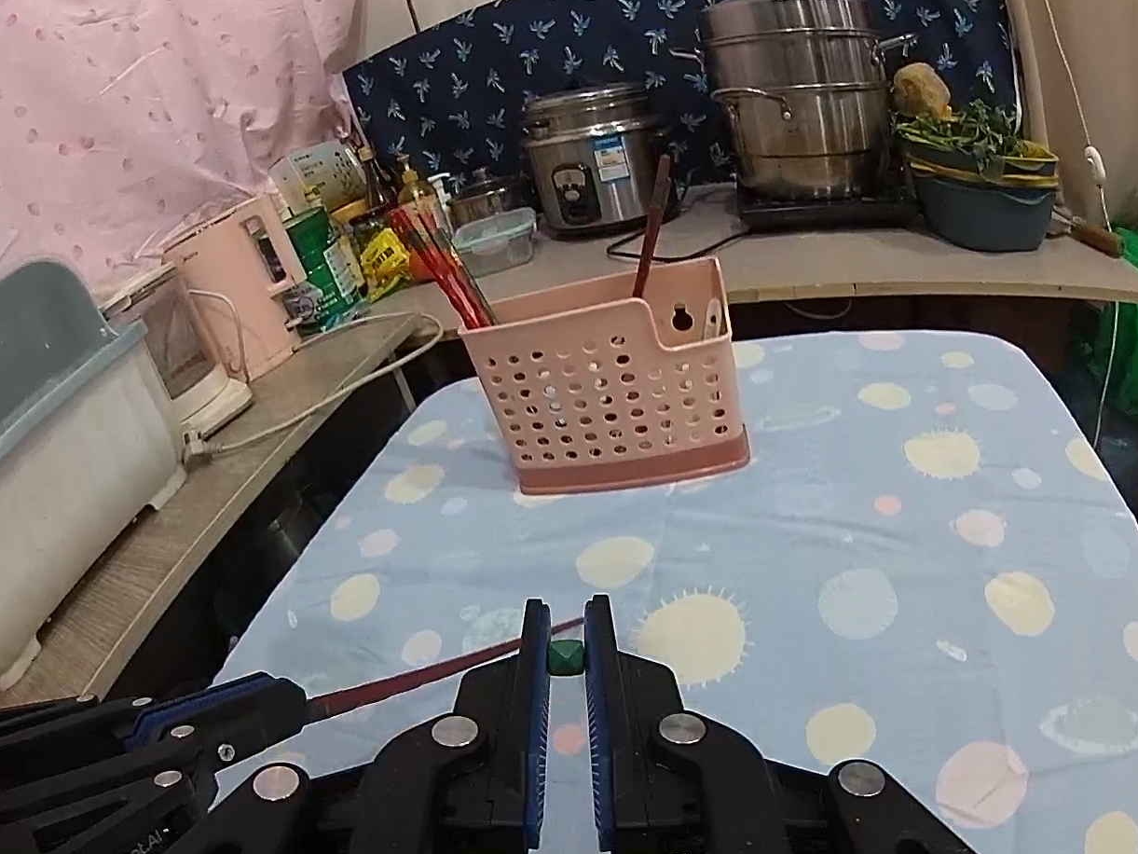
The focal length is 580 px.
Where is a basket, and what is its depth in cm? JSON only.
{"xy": [610, 390], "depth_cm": 39.5}
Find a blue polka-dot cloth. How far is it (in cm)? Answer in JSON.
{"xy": [925, 583], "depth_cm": 28.5}
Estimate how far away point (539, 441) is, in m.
0.439
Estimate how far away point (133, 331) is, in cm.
43.7
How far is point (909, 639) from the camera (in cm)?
26.3
